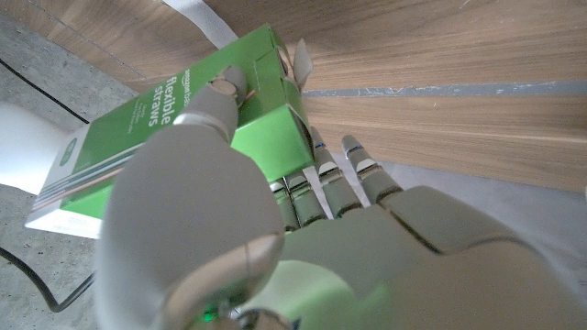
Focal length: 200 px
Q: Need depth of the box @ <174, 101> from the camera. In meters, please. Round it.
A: 0.14 meters
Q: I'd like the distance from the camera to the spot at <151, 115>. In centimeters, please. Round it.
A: 14 centimeters
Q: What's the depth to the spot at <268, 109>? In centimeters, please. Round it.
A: 10 centimeters
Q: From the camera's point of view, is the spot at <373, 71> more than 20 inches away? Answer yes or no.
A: no
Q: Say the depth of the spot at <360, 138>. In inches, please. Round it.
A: 18 inches
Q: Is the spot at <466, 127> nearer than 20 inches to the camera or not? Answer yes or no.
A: yes
